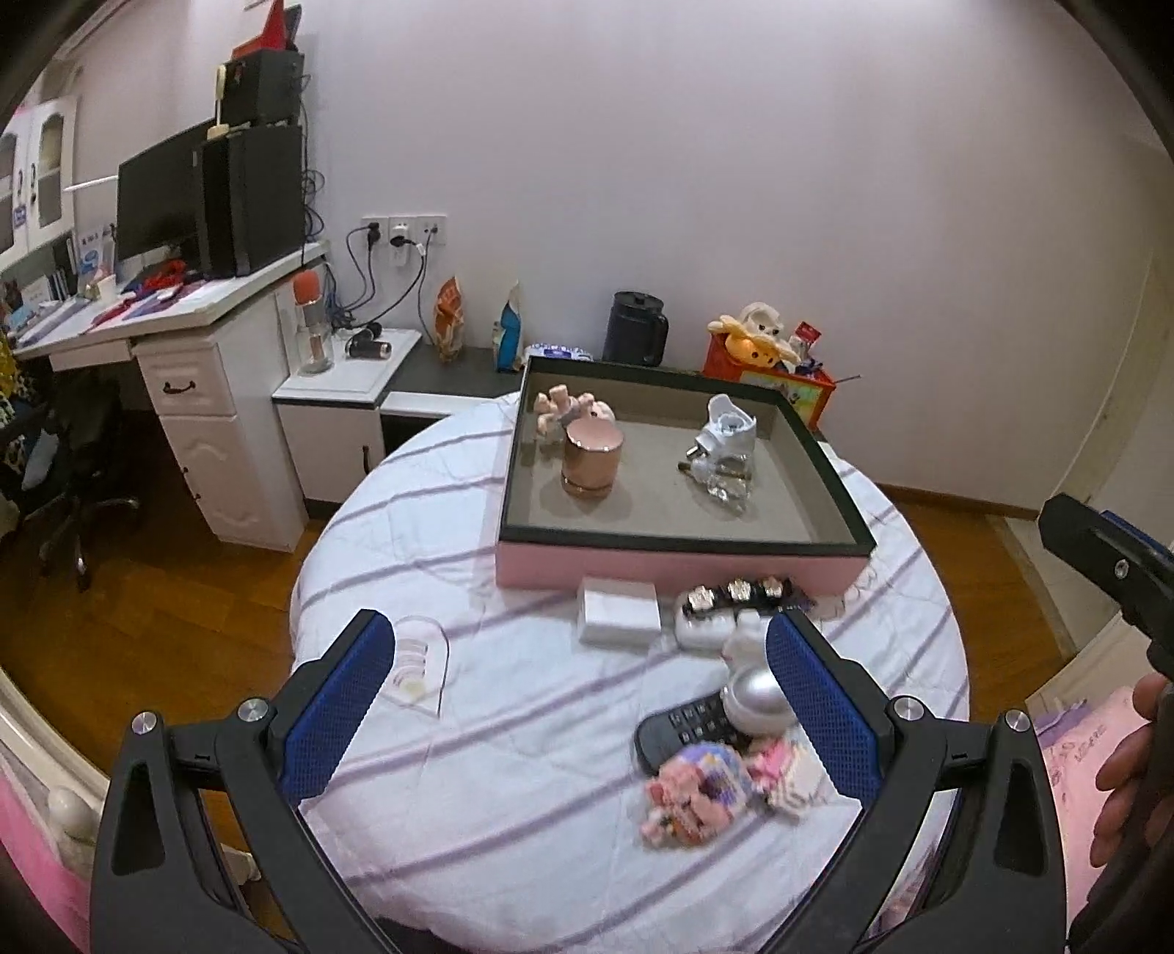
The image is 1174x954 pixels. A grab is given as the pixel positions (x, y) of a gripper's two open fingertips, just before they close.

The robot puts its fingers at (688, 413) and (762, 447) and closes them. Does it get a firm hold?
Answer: Yes

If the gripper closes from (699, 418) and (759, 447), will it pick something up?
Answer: Yes

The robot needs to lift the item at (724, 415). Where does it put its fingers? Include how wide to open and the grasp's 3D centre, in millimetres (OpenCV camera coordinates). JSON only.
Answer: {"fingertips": [[692, 412], [754, 464]], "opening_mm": 89, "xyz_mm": [141, -44, 420]}

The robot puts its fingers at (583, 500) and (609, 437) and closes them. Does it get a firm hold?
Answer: Yes

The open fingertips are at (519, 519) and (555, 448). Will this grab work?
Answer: No

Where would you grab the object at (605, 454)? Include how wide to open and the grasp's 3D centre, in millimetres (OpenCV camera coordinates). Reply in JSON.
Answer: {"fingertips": [[550, 456], [629, 470]], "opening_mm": 66, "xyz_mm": [11, -16, 371]}

